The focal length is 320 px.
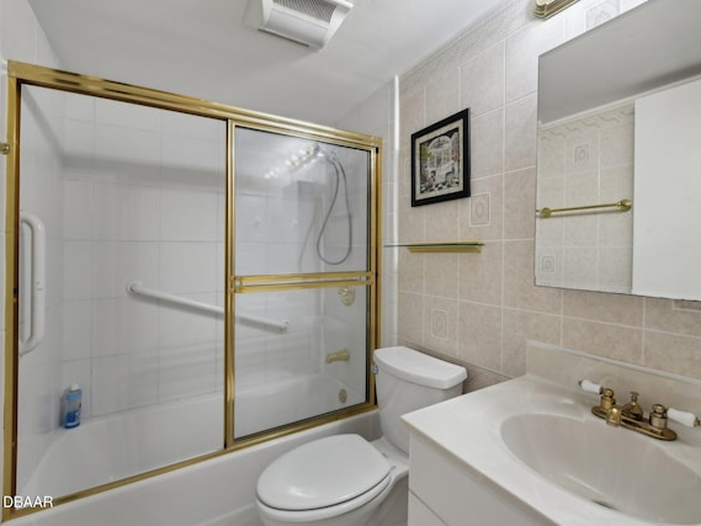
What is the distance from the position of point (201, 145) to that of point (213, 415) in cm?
168

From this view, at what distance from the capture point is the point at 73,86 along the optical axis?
1099 mm

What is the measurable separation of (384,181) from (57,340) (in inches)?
75.0

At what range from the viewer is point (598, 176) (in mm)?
921

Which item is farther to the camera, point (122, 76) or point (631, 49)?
point (122, 76)

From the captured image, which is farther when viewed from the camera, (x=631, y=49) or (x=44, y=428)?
(x=44, y=428)

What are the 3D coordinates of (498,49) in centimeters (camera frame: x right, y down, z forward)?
(56, -82, 122)

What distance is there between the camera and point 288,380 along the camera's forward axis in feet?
5.73

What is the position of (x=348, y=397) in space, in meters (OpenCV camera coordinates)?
(-0.02, 0.76, 1.79)

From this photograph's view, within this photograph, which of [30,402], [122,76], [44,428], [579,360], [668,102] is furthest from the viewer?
[122,76]

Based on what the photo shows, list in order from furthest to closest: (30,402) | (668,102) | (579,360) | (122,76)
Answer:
(122,76)
(30,402)
(579,360)
(668,102)

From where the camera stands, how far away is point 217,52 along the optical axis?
149cm

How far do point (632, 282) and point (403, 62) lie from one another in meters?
1.38

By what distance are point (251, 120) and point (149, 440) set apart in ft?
6.05

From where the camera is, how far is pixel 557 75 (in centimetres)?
102

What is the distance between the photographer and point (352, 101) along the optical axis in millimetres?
1999

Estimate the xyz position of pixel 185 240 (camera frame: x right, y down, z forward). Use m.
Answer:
(-1.05, -0.14, 1.99)

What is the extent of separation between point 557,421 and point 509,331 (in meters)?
0.36

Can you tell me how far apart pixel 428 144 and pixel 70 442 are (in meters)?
2.34

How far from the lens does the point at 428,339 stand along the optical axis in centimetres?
154

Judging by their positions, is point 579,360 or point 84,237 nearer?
point 579,360

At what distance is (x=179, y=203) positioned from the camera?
197 cm

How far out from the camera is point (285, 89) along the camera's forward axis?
5.99 ft
